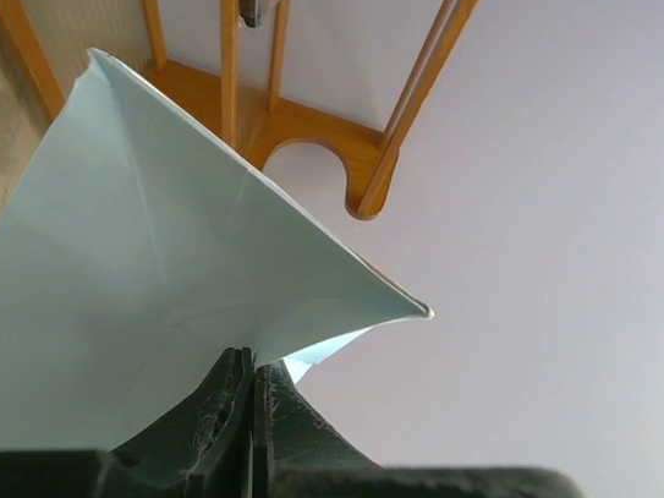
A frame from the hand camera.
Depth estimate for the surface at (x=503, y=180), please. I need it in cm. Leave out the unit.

61.0

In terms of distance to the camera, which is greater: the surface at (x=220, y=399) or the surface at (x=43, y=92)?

surface at (x=43, y=92)

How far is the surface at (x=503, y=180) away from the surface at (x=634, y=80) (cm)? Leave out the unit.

15.3

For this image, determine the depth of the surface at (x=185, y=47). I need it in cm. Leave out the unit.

58.4

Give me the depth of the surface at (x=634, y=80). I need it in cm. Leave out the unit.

56.1

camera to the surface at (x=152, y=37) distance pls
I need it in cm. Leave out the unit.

54.6

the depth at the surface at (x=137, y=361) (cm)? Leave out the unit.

15.9

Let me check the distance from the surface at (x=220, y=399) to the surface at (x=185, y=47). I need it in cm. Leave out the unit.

56.8

